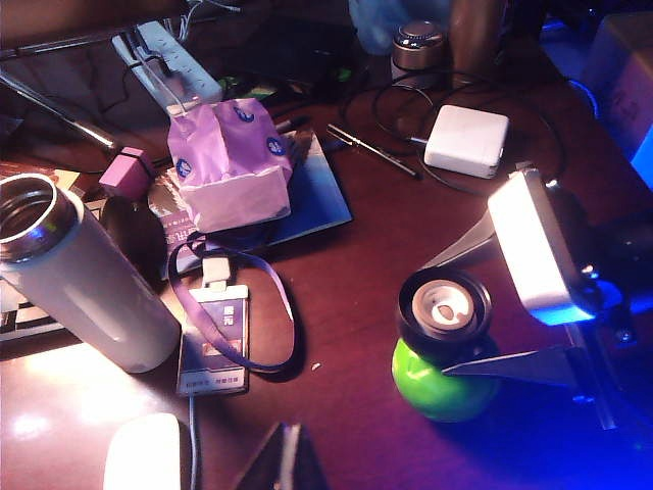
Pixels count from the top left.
In terms of distance to the camera, which is greater: the cap @ (x=444, y=305) or the purple lanyard @ (x=214, y=343)?

the purple lanyard

distance from camera to the pink bag @ (x=230, y=163)? I need it in cm.

43.4 centimetres

Could you work out the distance between the apple @ (x=440, y=393) and the pink bag @ (x=230, y=163)? I need it in cm.

27.2 centimetres

Which is closest to the camera between the apple @ (x=440, y=393) and pixel (x=211, y=343)?

the apple @ (x=440, y=393)

depth of pixel (x=119, y=142)
I need it in cm.

58.3 centimetres

